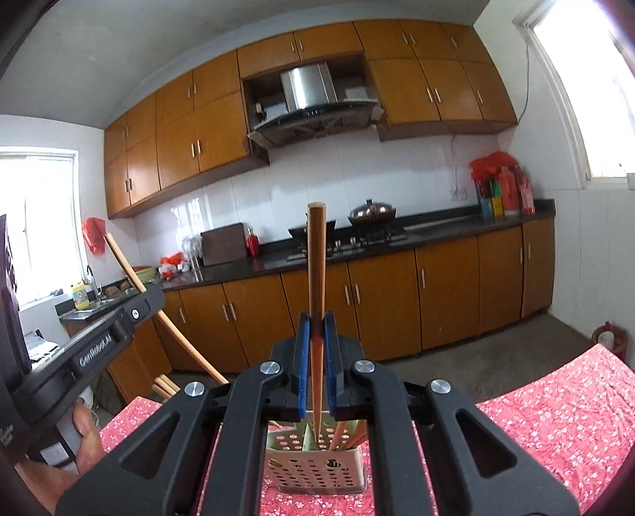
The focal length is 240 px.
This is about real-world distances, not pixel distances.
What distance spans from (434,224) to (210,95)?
186.8 centimetres

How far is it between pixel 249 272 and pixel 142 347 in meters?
1.017

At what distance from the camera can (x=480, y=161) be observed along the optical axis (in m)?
1.485

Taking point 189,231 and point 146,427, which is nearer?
point 146,427

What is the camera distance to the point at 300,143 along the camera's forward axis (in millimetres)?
1716

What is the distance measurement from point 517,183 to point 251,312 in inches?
77.30

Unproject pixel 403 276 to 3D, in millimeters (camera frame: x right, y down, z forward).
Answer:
(461, 97, 1256)

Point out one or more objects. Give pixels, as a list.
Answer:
- red floral table (555, 429)

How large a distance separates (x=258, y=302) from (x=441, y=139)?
177.4cm

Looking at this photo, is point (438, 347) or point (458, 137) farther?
point (458, 137)

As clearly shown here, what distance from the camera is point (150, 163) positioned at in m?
1.499

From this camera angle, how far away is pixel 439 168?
1623 mm

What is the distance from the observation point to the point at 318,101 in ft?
4.454

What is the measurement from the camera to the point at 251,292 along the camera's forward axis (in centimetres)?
135.6

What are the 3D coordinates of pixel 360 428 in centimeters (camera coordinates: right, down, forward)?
(3.6, 14.0, 16.3)

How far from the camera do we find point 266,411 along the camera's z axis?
2.39 inches

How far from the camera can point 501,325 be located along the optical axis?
4.094ft

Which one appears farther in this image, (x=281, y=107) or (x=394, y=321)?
(x=281, y=107)
